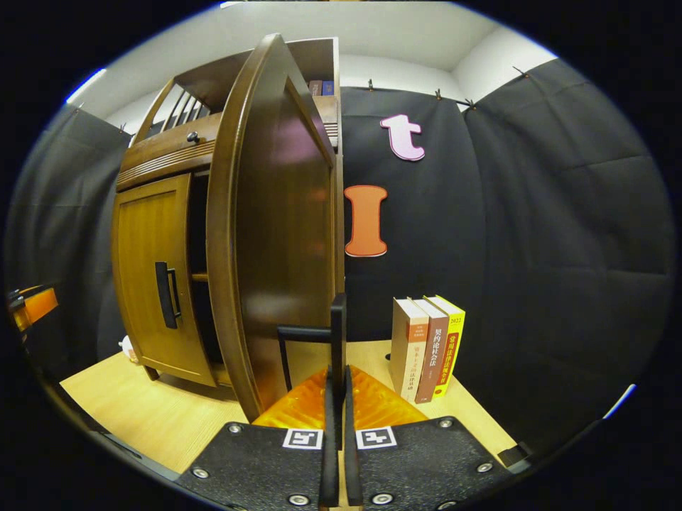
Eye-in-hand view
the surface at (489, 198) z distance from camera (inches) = 33.3
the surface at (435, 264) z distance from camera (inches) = 34.5
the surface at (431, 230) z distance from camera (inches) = 34.4
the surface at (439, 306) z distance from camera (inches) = 18.1
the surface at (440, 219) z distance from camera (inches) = 34.3
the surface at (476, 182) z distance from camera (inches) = 33.9
